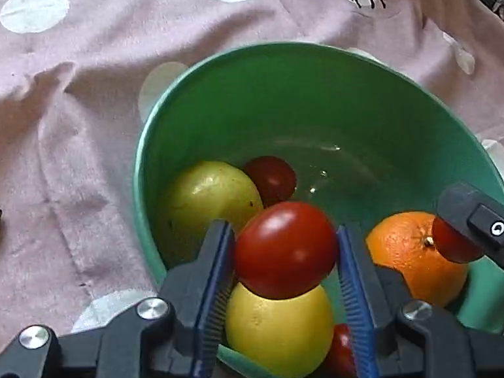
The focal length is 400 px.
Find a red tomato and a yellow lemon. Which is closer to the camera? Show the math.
Red tomato: at (287, 247), depth ≈ 10.7 cm
Yellow lemon: at (287, 335), depth ≈ 15.4 cm
Compare the depths: 10.7 < 15.4
Answer: red tomato
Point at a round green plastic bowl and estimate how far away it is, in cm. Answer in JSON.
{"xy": [370, 146], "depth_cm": 27.7}
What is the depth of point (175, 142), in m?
0.198
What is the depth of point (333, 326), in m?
0.174
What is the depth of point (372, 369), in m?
0.066
